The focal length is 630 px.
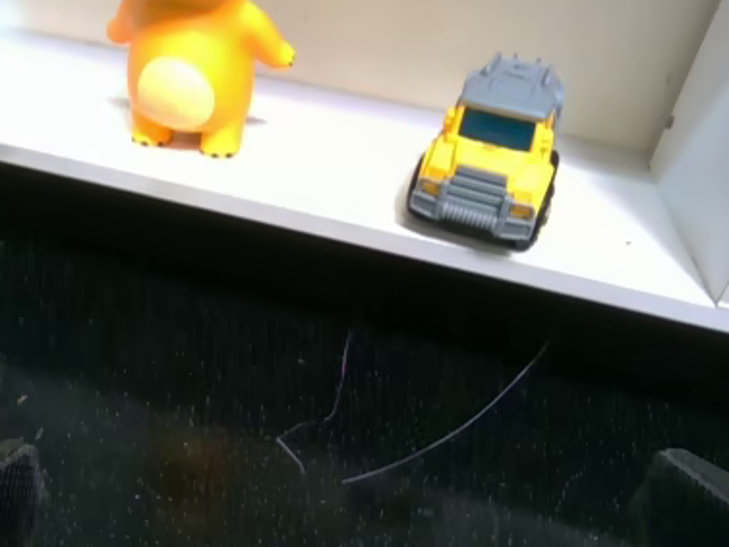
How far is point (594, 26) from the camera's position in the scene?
41.4cm

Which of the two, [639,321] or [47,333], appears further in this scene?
[639,321]

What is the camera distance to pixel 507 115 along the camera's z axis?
28.3 centimetres

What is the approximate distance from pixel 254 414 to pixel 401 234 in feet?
0.38

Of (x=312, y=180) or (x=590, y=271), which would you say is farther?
(x=312, y=180)

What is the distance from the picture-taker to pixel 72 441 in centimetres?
27.3

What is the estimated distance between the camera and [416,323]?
392mm

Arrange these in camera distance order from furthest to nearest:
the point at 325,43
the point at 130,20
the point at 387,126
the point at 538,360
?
1. the point at 325,43
2. the point at 387,126
3. the point at 538,360
4. the point at 130,20

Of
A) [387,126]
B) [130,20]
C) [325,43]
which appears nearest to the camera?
[130,20]

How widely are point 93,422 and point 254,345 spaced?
99mm

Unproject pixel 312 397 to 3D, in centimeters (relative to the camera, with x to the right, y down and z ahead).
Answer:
(-2.8, 6.5, 32.5)

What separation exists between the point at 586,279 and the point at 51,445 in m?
0.25

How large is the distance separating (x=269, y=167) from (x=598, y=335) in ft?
0.76

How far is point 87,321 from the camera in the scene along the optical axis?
34.4cm

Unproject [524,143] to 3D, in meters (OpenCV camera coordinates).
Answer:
(0.070, -0.057, 0.288)

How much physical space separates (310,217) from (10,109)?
0.20m

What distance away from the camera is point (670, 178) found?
0.38m

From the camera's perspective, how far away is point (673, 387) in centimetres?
37.7

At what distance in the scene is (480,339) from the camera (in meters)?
0.39

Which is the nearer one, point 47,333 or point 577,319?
point 47,333

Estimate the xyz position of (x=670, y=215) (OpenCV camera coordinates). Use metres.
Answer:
(0.166, -0.031, 0.361)

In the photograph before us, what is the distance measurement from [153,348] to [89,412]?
55 mm

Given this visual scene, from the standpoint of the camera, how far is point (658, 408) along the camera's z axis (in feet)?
1.18
